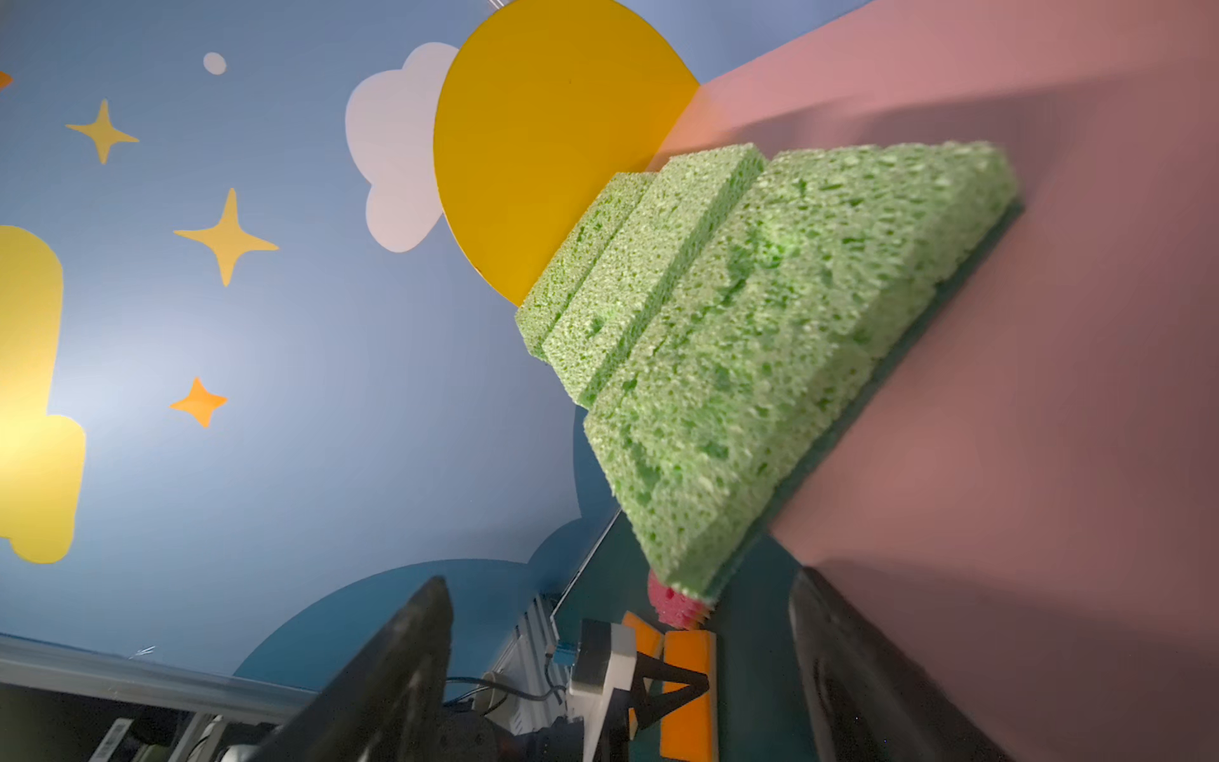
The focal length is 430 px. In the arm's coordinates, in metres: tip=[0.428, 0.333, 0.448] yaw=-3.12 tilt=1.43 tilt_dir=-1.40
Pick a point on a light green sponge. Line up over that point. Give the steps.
Light green sponge: at (823, 265)
Going straight down, the gripper lands at: (697, 634)
Offset right in the picture ≈ 0.071 m
Offset up in the picture ≈ 0.054 m
Picture right, in the arm's axes = (cos(yaw), sin(yaw)) = (cos(-3.12), sin(-3.12)) = (-1.000, -0.022)
Picture up, in the arm's axes = (-sin(yaw), cos(yaw)) = (0.022, -1.000)
Move = offset right × picture right + offset up × picture up = 0.071 × (-1.000, -0.022) + 0.054 × (0.022, -1.000) = (-0.070, -0.056) m
Goal = tip + move = (0.428, 0.333) + (-0.070, -0.056) = (0.358, 0.277) m
Distance to move = √((-0.070)² + (-0.056)²) = 0.090 m
Lined up before the move (within 0.02 m)? 0.090 ≥ 0.02, so no
